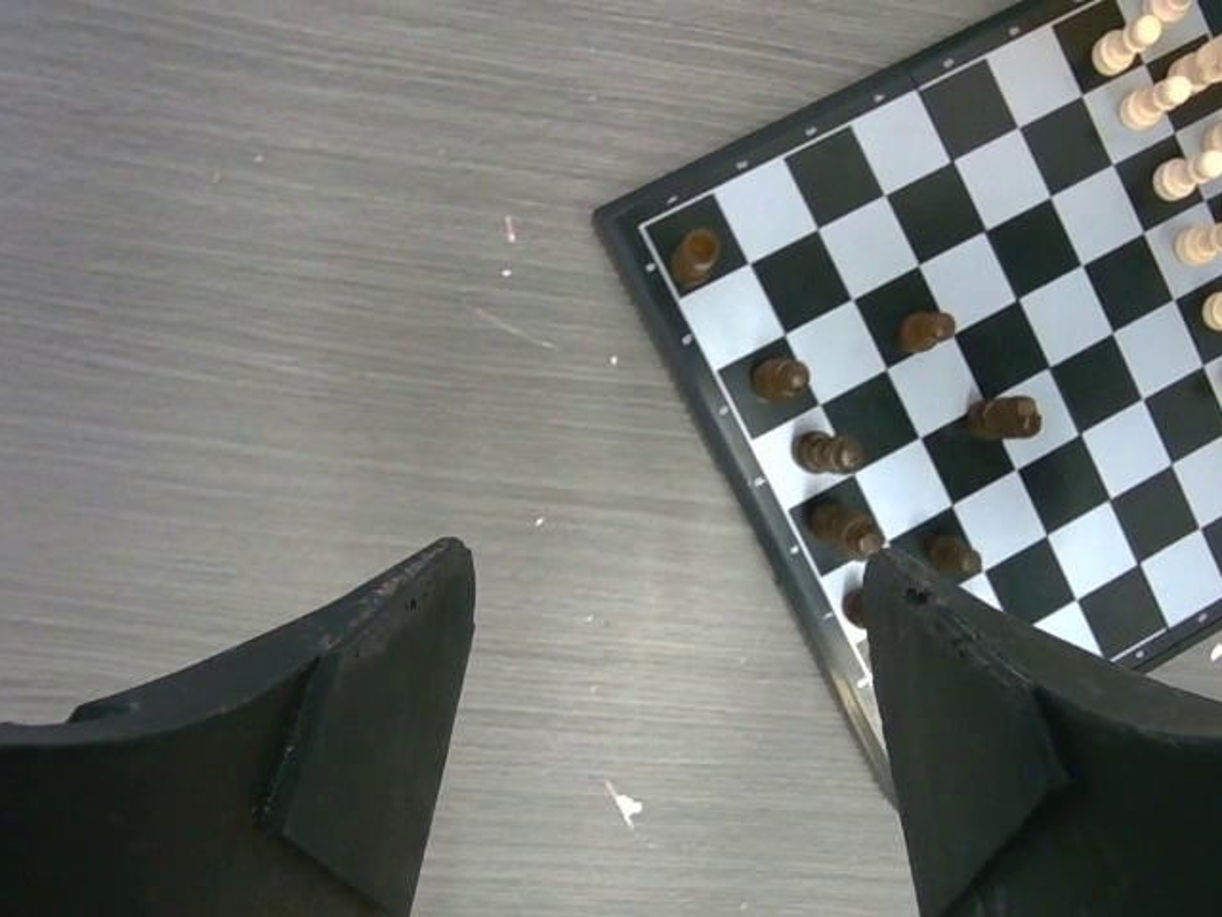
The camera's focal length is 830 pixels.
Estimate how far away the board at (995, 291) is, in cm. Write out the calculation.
Physical span ~ 27.6 cm
Edges: (888, 70), (1171, 654)
Apparent span = sqrt((1171 - 888)**2 + (654 - 70)**2) = 649 px
Depth = focal length * physical span / apparent span = 830 * 27.6 / 649 = 35.3 cm
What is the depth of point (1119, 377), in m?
0.348
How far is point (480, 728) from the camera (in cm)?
34.1
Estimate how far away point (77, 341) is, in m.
0.317
